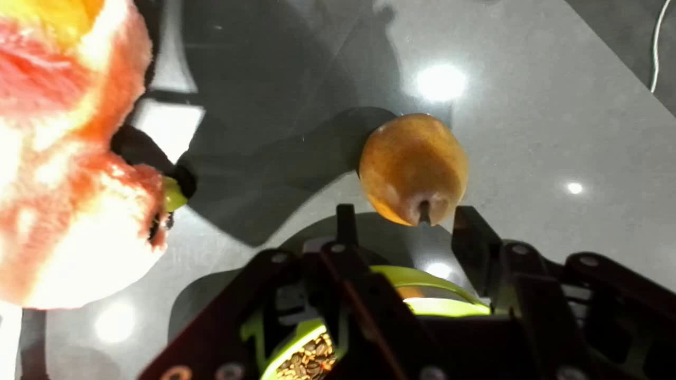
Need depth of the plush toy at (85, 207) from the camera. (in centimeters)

16.7

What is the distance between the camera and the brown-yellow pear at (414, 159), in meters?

0.195

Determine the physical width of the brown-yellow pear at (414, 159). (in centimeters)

5.9

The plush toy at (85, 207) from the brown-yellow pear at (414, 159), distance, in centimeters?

15.1

